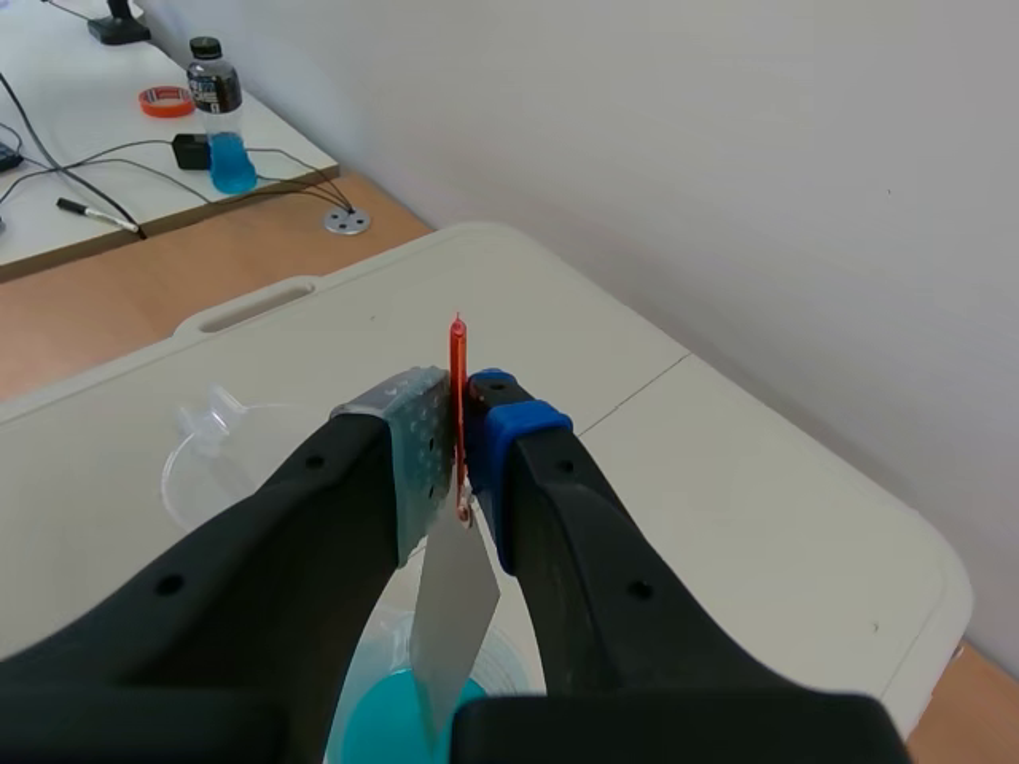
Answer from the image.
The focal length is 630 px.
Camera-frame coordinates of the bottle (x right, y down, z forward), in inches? -17.0, -16.6, 34.3
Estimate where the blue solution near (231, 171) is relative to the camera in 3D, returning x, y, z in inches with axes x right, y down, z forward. -18.1, -13.1, 38.9
